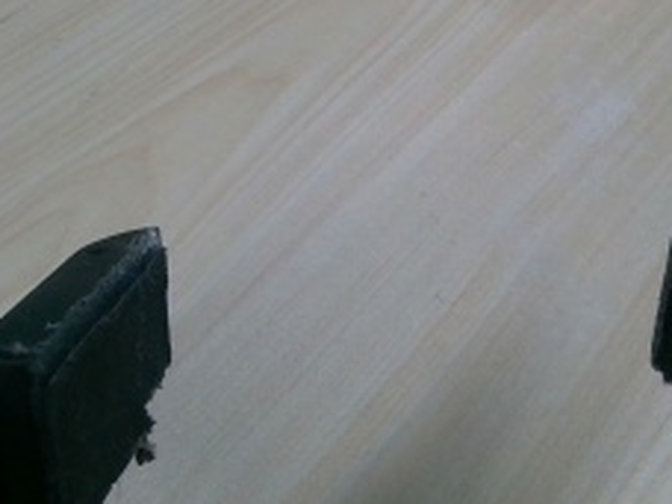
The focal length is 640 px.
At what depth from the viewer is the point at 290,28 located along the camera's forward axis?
0.24 m

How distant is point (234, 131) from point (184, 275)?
55 mm

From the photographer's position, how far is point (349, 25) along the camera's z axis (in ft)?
0.79

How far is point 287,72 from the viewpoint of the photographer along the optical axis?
0.746 feet

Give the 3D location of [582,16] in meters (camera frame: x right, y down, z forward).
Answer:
(0.094, -0.090, 0.238)

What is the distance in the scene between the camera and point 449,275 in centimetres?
18.5

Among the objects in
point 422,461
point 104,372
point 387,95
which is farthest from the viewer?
point 387,95

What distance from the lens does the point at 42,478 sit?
0.227ft

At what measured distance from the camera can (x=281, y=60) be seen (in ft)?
0.76

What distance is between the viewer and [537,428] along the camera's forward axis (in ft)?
0.53

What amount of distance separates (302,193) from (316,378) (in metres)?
0.06

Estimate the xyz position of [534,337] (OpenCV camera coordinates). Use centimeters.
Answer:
(5.5, 2.3, 17.4)

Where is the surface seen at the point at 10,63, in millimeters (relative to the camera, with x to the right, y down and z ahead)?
(-119, -69, 235)

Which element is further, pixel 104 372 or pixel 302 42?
pixel 302 42

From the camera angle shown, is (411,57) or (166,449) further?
(411,57)

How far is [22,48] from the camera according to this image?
0.781 ft

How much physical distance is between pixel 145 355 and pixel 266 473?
81 mm

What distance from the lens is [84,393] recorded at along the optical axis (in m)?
0.07

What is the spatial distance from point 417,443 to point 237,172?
100 mm

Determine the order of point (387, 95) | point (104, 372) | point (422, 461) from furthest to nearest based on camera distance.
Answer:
point (387, 95) → point (422, 461) → point (104, 372)

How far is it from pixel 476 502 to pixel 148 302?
10.2cm

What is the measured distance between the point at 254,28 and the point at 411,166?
0.09 metres

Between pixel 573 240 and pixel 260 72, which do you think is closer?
pixel 573 240
